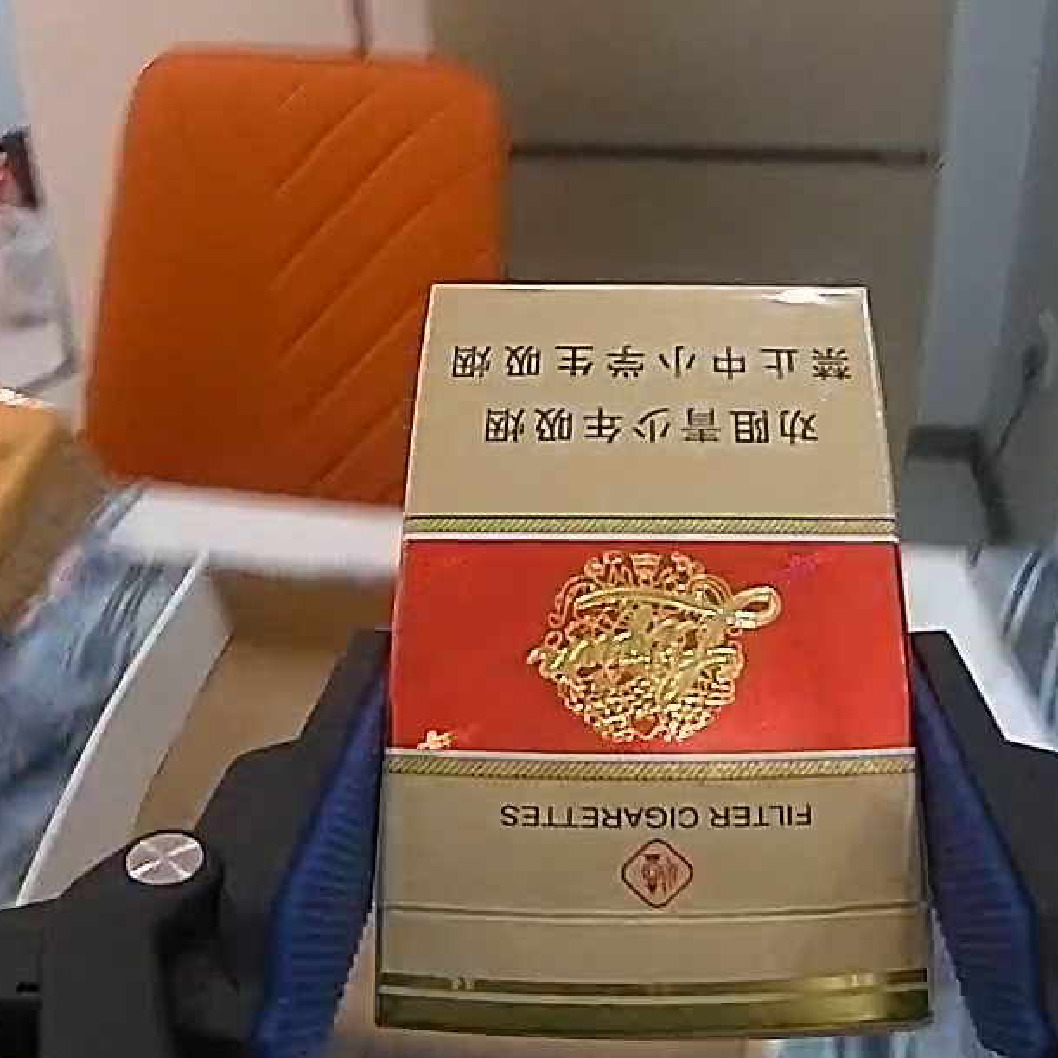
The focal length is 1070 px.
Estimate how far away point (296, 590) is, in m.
0.410
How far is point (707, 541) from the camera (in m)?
0.115
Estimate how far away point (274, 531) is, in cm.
50.2
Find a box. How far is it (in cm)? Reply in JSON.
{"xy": [647, 777], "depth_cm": 10.2}
